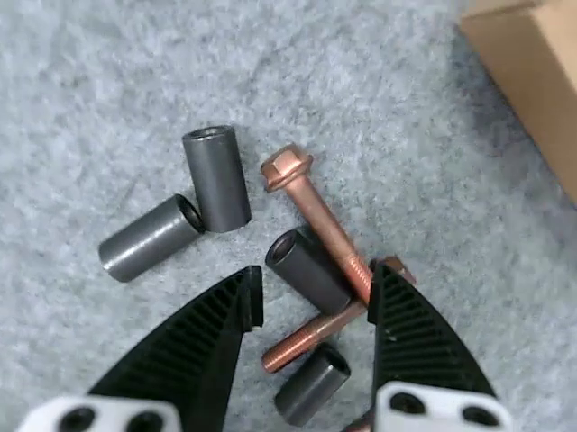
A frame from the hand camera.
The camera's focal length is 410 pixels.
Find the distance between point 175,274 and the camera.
Somewhere near 16.7cm.
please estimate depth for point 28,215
15.0cm, roughly.
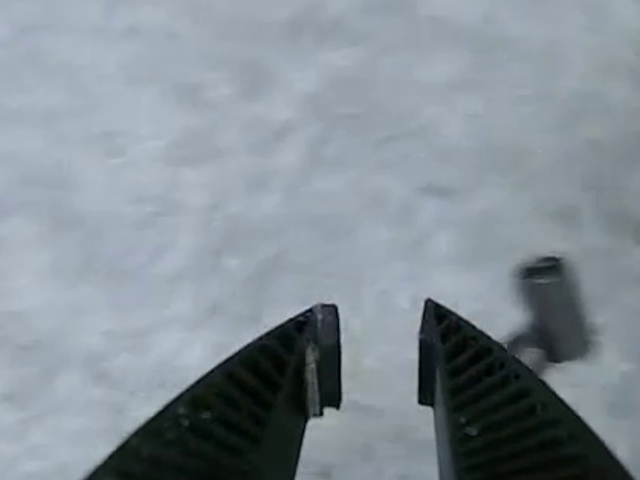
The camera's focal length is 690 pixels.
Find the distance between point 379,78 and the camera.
Somewhere near 22.5cm.
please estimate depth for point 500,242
23.9cm, roughly.
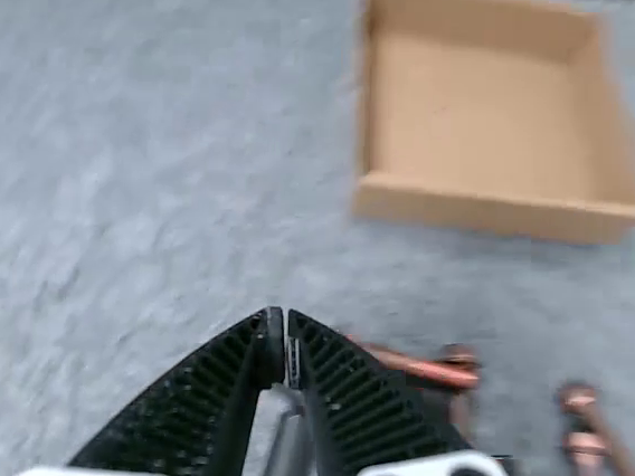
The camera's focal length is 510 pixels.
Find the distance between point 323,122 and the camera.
Somewhere near 29.8cm.
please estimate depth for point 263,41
32.1cm, roughly.
